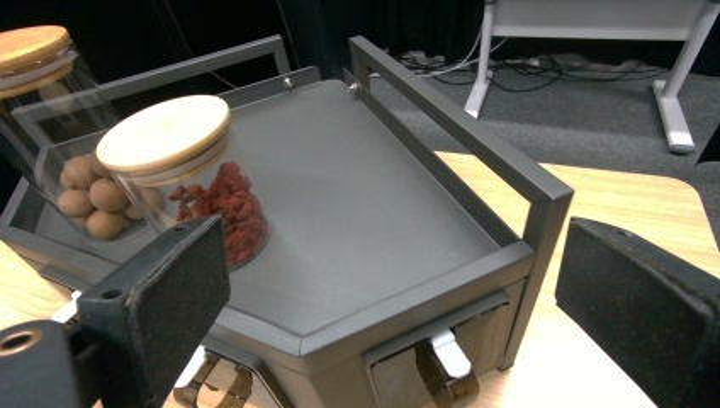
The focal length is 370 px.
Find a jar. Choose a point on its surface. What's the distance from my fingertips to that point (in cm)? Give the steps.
Where the fingertips would meet: pixel (388, 232), depth ~ 11.2 cm
Jar: pixel (168, 152), depth ~ 16.7 cm
Forward = object depth - fingertip depth = 16.7 - 11.2 = 5.5 cm
Right of the fingertips ~ -9.5 cm
Down from the fingertips ~ -3.2 cm
Total distance = sqrt(forward**2 + right**2 + down**2) = sqrt(5.5**2 + (-9.5)**2 + (-3.2)**2) = 11.4 cm
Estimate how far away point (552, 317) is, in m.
0.31
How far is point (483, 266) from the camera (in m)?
0.18
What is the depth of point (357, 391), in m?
0.20
